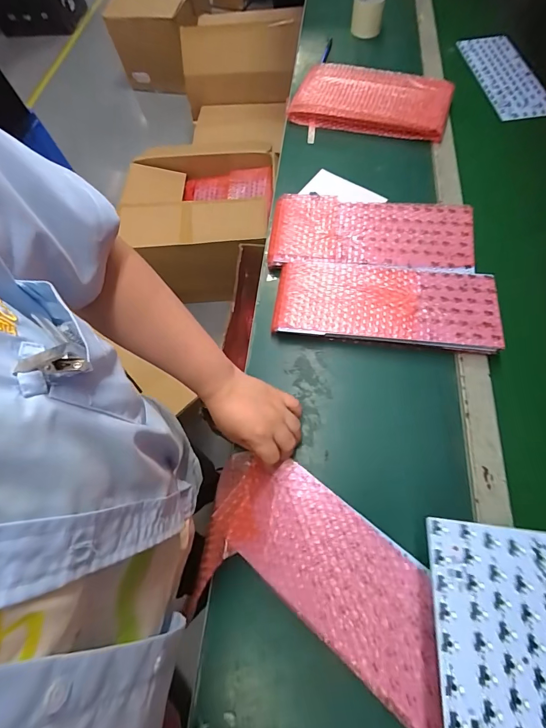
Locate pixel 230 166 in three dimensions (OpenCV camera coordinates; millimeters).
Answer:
(-157, -744, 1237)

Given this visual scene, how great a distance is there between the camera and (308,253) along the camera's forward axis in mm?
538

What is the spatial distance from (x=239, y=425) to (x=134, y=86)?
255.5cm

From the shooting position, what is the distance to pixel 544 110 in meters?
0.648

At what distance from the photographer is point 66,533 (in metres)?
0.175

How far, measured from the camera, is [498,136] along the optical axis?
907 mm

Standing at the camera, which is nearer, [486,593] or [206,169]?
[486,593]

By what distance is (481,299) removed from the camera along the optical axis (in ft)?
1.593

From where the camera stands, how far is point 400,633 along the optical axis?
0.390 meters

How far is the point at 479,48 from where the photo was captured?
725 millimetres

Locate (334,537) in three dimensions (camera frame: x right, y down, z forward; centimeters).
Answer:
(7.4, 19.9, 42.6)

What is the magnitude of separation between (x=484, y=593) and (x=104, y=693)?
283 mm

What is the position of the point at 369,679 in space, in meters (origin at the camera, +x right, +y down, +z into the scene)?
(0.099, 0.314, 0.380)

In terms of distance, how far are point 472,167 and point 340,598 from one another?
1172mm

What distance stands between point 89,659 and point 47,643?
27 mm

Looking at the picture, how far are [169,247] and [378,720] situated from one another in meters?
1.110

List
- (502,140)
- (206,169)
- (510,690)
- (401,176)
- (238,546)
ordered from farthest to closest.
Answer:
(206,169) → (502,140) → (401,176) → (238,546) → (510,690)

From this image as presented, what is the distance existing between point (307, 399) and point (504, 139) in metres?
1.022

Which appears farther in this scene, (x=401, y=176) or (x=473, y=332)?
(x=401, y=176)

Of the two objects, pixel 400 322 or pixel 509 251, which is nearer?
pixel 400 322

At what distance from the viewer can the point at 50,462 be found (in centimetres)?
16.7

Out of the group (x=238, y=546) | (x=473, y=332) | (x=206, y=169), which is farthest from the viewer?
(x=206, y=169)

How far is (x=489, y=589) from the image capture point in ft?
0.995
